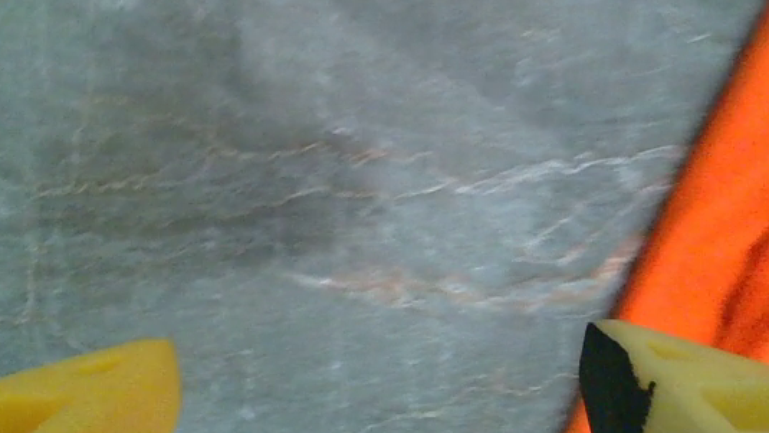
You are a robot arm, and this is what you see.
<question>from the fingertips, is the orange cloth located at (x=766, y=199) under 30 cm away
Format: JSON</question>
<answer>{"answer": true}</answer>
